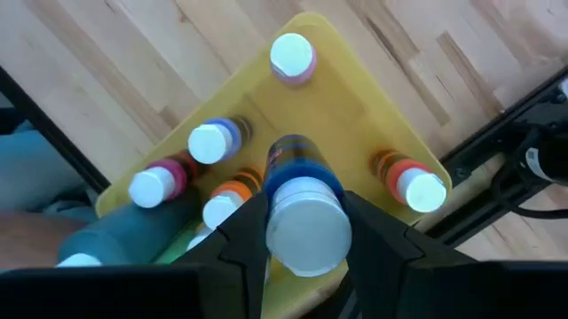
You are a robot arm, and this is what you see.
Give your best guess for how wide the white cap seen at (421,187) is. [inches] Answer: About 1.3 inches.
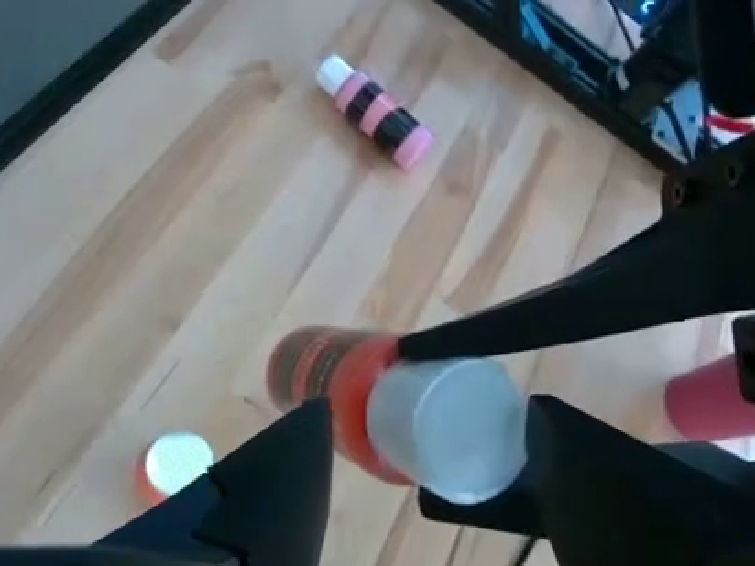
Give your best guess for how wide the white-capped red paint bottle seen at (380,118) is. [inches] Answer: About 1.3 inches.
